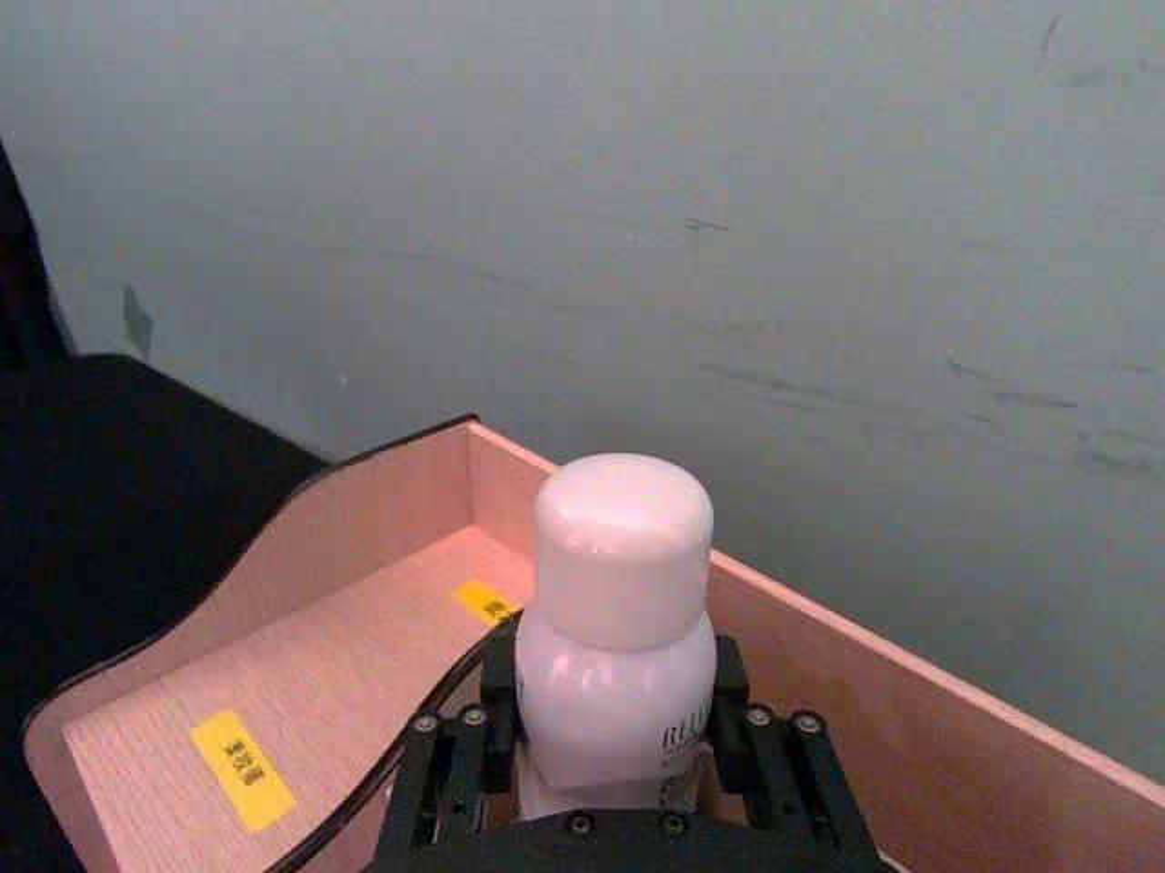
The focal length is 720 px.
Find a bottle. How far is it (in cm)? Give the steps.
Pixel: (616, 641)
Endpoints: (517, 637), (712, 634)
Span in pixels = sqrt((712 - 517)**2 + (637 - 634)**2) = 195 px
Physical span ~ 3.8 cm
Depth = focal length * physical span / span in pixels = 720 * 3.8 / 195 = 14.0 cm
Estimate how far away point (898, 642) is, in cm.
30.9
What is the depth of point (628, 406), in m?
0.35
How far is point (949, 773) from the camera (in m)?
0.20
